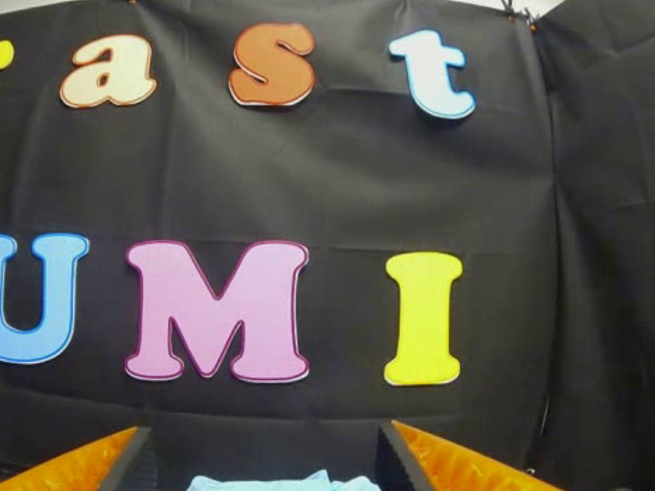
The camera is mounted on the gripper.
what is distance of pixel <333, 421> to the camera
[1] 25.3 cm
[2] 45.5 cm
[3] 82.0 cm
[4] 14.0 cm
[3] 82.0 cm
Report the depth value at pixel <630, 427>.
[1] 149.3 cm
[2] 68.0 cm
[3] 327.9 cm
[4] 31.0 cm
[2] 68.0 cm
Estimate the camera's range to pixel <4, 261>.
[1] 79.7 cm
[2] 166.7 cm
[1] 79.7 cm
